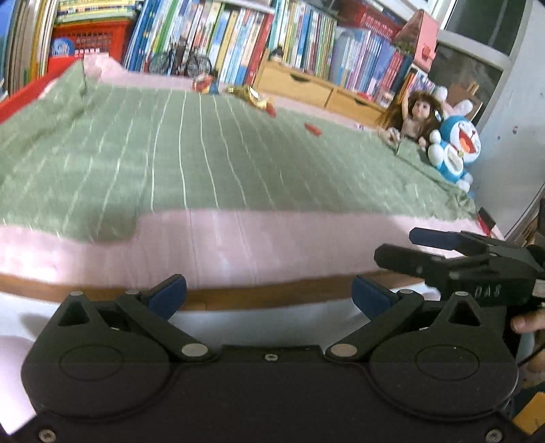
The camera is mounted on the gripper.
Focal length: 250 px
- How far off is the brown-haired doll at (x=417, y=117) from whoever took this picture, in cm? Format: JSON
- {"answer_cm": 70.3}
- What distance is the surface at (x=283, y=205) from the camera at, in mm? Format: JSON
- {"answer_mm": 276}
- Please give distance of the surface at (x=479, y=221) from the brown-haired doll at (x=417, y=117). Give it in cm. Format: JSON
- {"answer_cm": 39.0}
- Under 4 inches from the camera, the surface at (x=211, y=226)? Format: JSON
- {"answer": false}
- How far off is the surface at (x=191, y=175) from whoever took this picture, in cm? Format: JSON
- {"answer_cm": 26.1}
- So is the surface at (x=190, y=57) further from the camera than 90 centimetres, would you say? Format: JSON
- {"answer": false}
